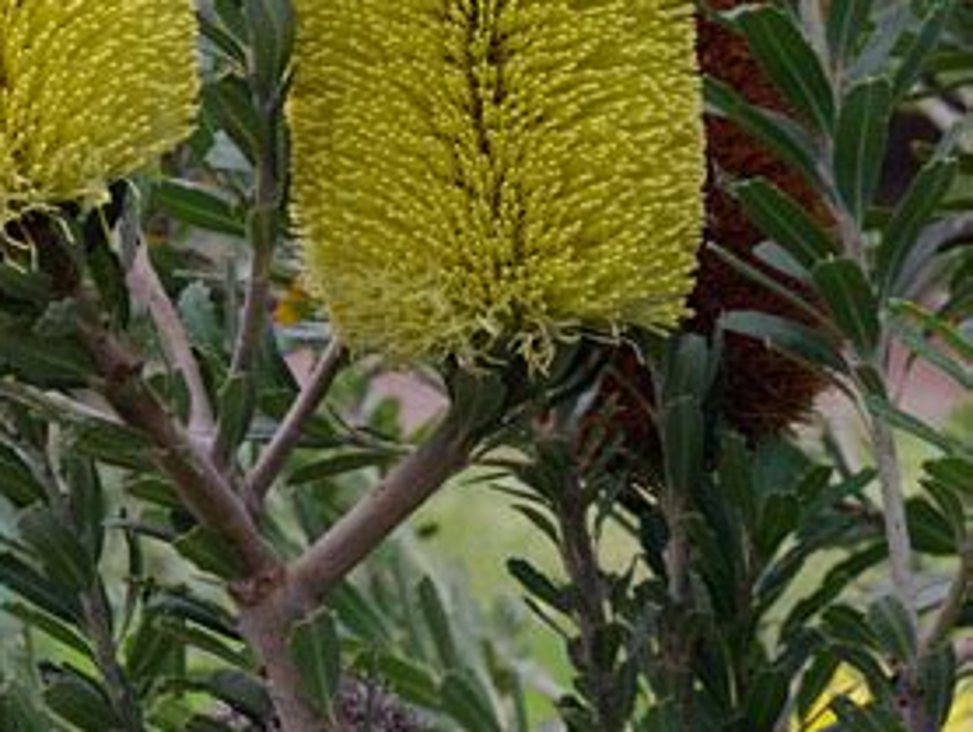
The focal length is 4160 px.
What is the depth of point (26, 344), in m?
0.811
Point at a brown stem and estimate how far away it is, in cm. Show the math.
Position in the image: (176, 450)
Endpoints: (78, 320), (267, 576)
Size in the image = sqrt((267 - 78)^2 + (576 - 320)^2) = 318 px
Real size: about 6.4 cm
Depth = focal length * real size / size in the image = 4160 * 6.4 / 318 = 83.7 cm
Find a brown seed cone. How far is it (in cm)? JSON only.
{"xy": [726, 57], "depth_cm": 92.8}
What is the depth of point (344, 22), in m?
0.820
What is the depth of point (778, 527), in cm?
90.7
